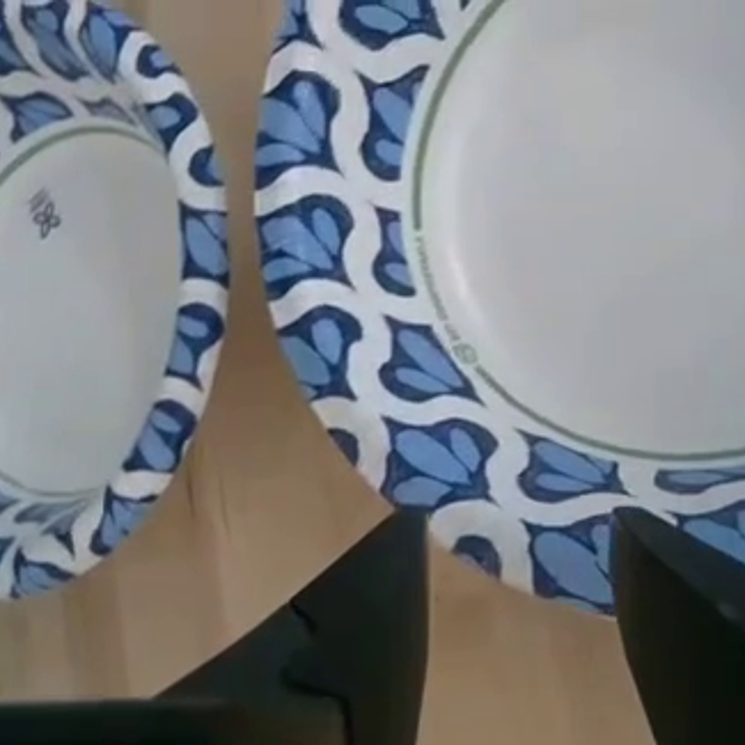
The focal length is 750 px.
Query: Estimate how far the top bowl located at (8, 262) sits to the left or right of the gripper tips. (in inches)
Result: 7.1in to the left
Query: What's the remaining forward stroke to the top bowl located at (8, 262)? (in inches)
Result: ~7.1in
